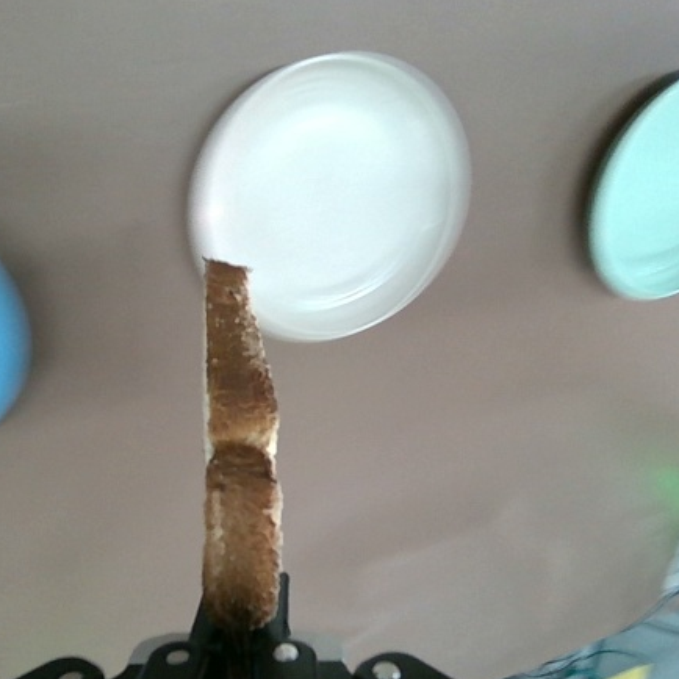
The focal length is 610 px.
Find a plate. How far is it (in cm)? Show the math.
Location: (332, 177)
Opposite edges: (246, 91), (422, 288)
Size in the image = sqrt((422 - 246)^2 + (288 - 91)^2) = 264 px
True size: about 19.8 cm
Depth = focal length * true size / size in the image = 610 * 19.8 / 264 = 45.8 cm
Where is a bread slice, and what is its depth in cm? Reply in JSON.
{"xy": [241, 564], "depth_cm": 12.4}
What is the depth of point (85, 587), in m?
0.553
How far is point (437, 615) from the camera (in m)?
0.751
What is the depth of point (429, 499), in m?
0.642
